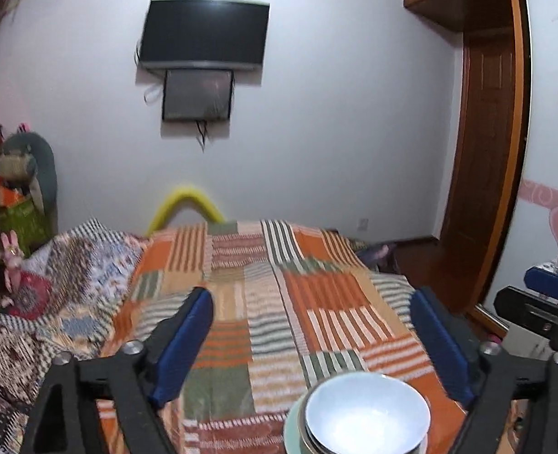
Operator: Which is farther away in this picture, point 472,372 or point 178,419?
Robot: Point 178,419
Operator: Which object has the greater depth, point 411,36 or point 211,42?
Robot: Point 411,36
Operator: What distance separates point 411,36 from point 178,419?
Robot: 2.48 m
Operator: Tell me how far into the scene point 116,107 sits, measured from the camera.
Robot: 1.34 m
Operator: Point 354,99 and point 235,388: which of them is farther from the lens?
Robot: Point 354,99
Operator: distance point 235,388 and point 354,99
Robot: 1.84 m
